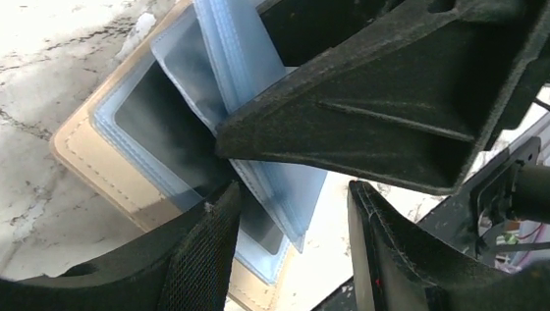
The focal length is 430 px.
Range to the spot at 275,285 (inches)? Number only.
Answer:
7
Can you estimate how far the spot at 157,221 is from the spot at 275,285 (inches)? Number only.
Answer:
2
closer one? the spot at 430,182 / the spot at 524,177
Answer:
spot at 430,182
